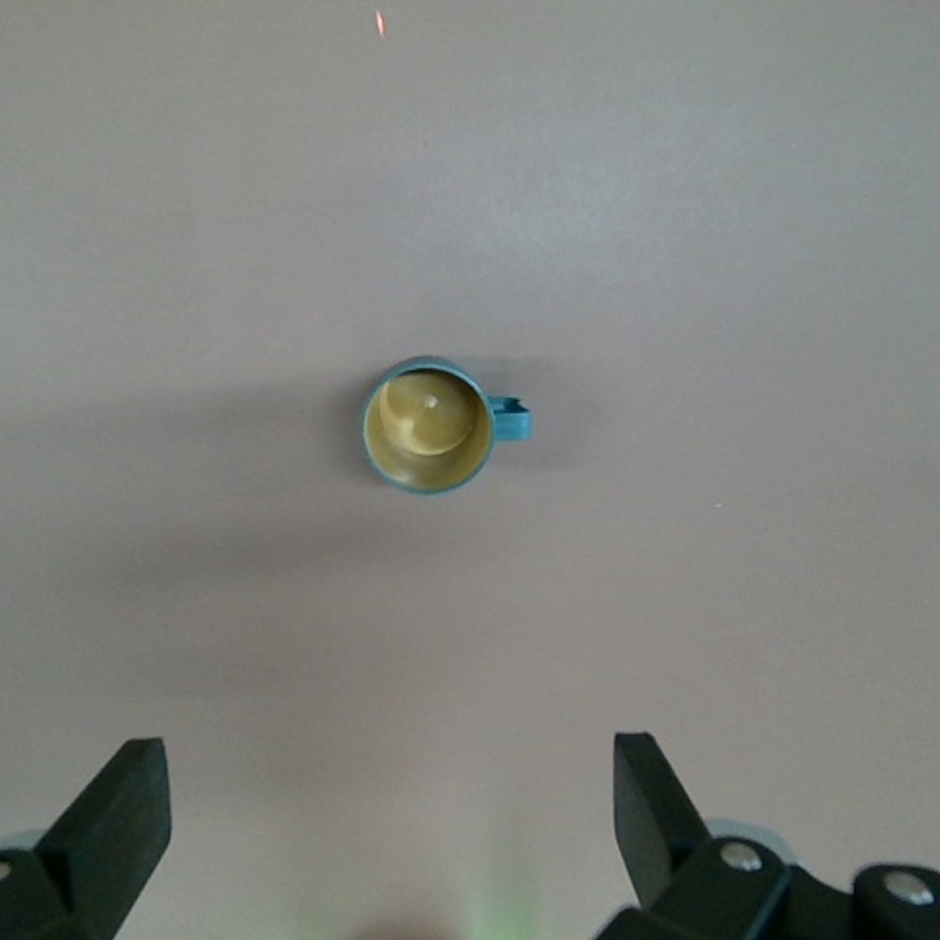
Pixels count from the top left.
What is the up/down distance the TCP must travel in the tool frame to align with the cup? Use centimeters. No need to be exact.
Up: 5 cm.
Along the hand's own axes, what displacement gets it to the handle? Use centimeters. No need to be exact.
Right: 6 cm, up: 5 cm, forward: 35 cm.
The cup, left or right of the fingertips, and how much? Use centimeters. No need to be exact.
Right: 1 cm.
